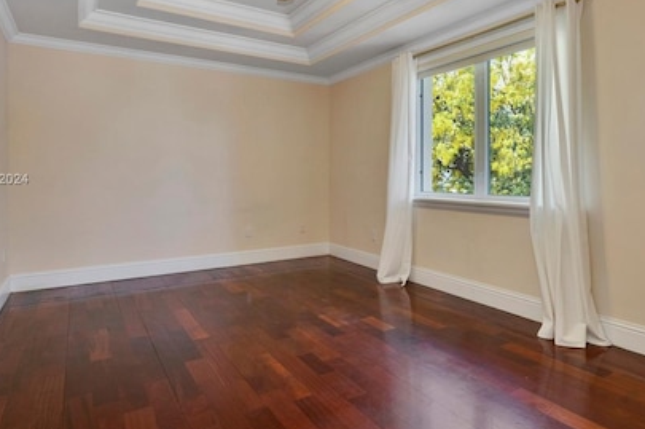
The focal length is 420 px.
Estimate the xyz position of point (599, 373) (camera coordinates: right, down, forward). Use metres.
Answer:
(1.60, 0.91, 2.45)

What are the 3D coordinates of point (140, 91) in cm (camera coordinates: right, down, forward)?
(-200, -138, 460)

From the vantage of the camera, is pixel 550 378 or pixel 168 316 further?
pixel 168 316

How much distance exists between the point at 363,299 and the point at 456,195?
1.35m

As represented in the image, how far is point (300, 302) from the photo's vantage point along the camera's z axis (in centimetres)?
383

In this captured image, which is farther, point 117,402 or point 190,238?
point 190,238

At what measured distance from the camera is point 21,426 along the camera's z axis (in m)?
2.04

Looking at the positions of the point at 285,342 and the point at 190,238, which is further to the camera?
the point at 190,238

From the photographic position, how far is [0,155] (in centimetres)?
372

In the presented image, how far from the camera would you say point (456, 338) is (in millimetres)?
2994

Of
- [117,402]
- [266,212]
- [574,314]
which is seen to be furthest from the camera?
[266,212]

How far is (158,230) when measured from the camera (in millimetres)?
4836

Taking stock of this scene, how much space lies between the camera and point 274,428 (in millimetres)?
1988

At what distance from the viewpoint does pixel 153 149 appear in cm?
472

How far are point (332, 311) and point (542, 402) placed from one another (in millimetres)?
1745

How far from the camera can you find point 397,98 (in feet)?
14.2

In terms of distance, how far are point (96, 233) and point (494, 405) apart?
13.4ft

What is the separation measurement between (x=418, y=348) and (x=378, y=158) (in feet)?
8.61

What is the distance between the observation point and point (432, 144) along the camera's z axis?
437cm

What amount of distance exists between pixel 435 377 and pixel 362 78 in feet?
12.4

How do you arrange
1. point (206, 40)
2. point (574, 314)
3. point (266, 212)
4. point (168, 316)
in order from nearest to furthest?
point (574, 314), point (168, 316), point (206, 40), point (266, 212)

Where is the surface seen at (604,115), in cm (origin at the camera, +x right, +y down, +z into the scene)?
(193, -68, 276)

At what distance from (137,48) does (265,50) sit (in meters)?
1.36
